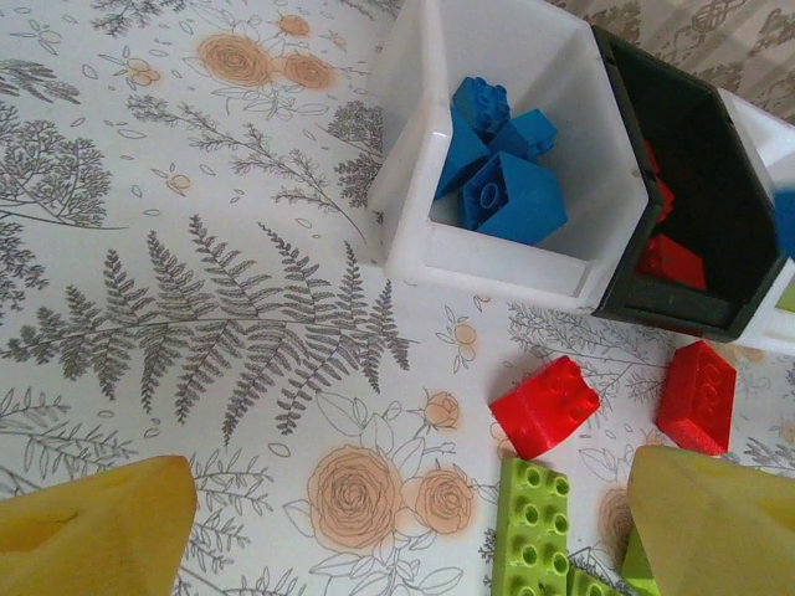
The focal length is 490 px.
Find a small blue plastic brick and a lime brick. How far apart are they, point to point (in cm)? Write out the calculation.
Small blue plastic brick: pixel (526, 137), depth ≈ 26.8 cm
Lime brick: pixel (531, 561), depth ≈ 20.2 cm
Gap across the image ≈ 20.1 cm
Depth gap = 26.8 − 20.2 = 6.6 cm
Straight-line distance = √(gap across the image² + depth gap²) = √(20.1² + 6.6²) = 21.2 cm
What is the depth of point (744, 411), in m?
0.326
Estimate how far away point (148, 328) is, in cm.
18.9
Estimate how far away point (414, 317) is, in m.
0.245
